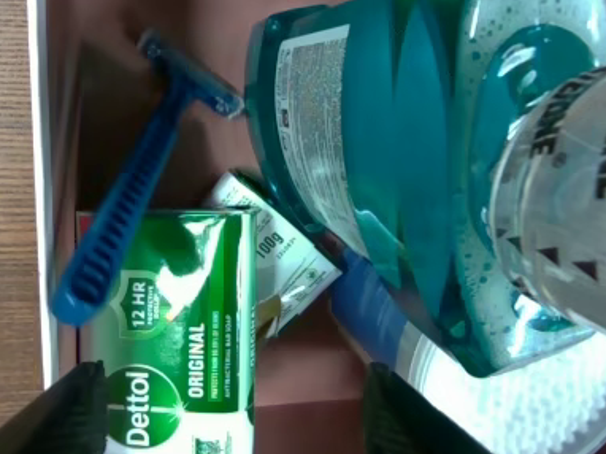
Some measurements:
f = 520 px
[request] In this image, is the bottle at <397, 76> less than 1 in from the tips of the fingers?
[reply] No.
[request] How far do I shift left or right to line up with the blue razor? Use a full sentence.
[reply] Measured left/right from the fingertips, the blue razor sits 0.6 in to the left.
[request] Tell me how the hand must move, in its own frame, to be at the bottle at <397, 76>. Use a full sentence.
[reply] Go 1.1 in to the right, 2.1 in up and 0.5 in forward.
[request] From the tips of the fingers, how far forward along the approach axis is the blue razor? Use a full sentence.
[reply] Counting only the direction the gripper points, the blue razor is ahead of the jaw tips by 4.8 in.
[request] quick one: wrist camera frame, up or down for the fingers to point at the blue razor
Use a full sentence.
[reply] Judging by the wrist camera, the tool tip reaches alignment with the blue razor by moving up.
